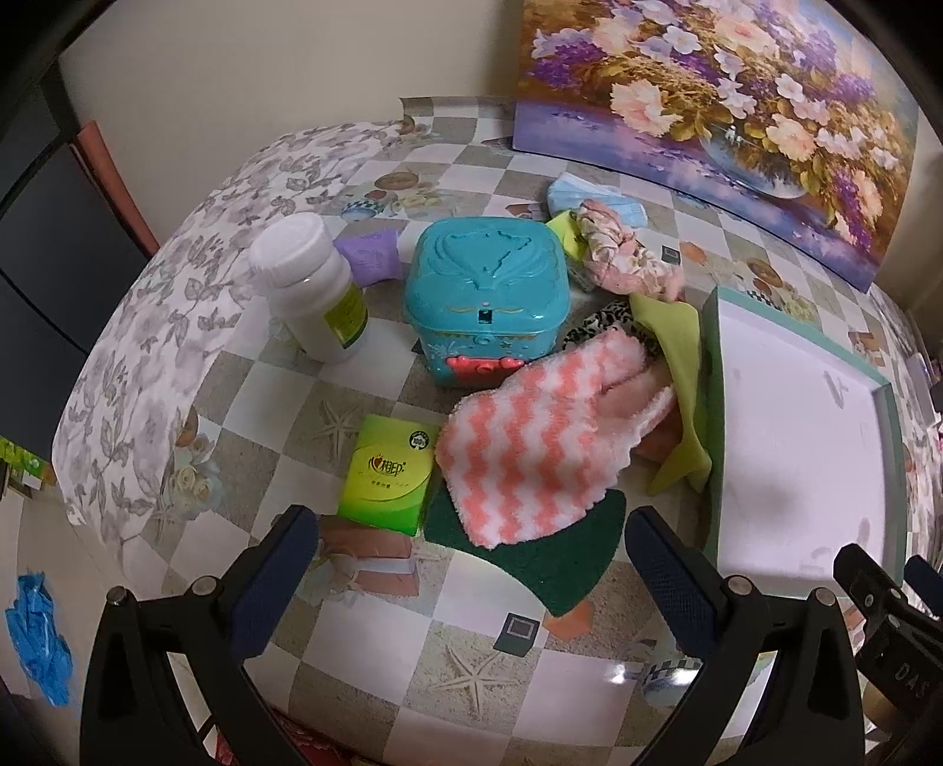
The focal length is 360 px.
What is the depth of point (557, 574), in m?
0.162
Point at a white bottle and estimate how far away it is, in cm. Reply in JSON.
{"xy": [306, 280], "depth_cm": 18.4}
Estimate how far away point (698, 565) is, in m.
0.070
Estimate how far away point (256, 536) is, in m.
0.203
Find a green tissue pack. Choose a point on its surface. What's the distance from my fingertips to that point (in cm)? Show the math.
Where the fingertips would meet: at (469, 498), depth ≈ 13.1 cm
Green tissue pack: at (394, 453), depth ≈ 19.8 cm
Ahead = object depth - fingertip depth = 19.8 - 13.1 = 6.7 cm
Right of the fingertips ≈ -4.2 cm
Down from the fingertips ≈ -0.8 cm
Distance = sqrt(ahead^2 + right^2 + down^2) = sqrt(6.7^2 + (-4.2)^2 + (-0.8)^2) = 7.9 cm
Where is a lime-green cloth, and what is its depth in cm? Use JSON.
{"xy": [676, 323], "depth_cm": 20.8}
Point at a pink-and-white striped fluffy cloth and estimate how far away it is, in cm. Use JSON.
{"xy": [528, 453], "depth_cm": 15.1}
